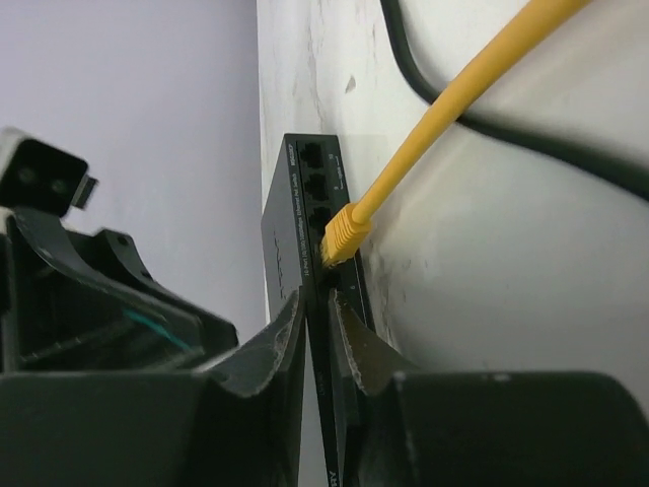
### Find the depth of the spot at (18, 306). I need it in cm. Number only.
17.5

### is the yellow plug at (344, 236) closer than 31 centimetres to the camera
yes

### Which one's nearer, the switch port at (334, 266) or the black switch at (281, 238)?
switch port

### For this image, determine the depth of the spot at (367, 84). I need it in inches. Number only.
5.9

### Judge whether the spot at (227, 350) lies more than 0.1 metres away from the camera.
yes

